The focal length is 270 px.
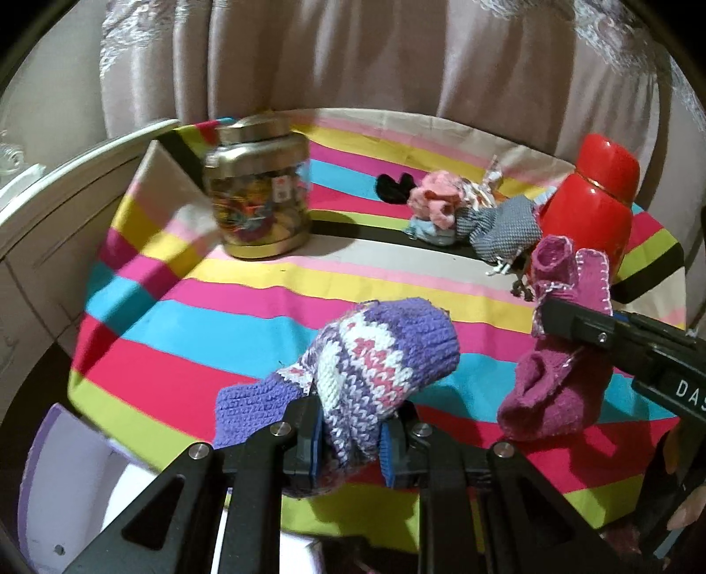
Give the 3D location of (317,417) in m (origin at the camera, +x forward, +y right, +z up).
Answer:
(0.087, -0.011, -0.039)

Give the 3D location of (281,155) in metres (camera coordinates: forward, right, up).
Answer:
(0.259, -0.073, 0.163)

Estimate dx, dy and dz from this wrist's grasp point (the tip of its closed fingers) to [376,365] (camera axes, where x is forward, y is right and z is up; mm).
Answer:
(-38, 10, 14)

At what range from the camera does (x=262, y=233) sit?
0.998ft

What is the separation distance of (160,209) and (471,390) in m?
0.414

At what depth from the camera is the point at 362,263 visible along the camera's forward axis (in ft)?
1.062

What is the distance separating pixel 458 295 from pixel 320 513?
25.5 centimetres

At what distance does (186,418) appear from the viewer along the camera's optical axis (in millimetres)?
175

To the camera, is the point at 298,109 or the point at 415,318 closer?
the point at 415,318

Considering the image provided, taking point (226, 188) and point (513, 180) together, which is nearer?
point (226, 188)

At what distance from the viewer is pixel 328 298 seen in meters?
0.277

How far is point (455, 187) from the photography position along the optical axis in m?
0.336

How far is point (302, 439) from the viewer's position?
0.076 m

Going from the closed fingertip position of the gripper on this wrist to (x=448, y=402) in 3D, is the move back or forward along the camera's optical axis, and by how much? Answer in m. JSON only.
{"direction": "forward", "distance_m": 0.065}

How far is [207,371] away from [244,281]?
12.2 centimetres

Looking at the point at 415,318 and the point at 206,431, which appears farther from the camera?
the point at 206,431

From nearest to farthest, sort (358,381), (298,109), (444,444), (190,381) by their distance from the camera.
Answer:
(444,444), (358,381), (190,381), (298,109)

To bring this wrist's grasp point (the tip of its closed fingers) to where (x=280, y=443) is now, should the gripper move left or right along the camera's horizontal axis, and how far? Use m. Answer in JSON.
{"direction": "left", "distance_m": 0.020}

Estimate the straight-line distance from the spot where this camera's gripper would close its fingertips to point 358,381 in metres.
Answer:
0.039

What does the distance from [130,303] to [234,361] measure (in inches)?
6.25

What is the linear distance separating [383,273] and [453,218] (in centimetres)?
13.5

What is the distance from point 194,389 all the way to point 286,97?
562mm

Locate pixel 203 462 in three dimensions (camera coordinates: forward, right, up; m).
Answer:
(0.061, -0.042, -0.046)

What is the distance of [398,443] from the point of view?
0.075 m

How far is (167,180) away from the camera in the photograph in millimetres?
283

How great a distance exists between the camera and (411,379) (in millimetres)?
90

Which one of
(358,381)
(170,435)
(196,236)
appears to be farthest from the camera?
(196,236)
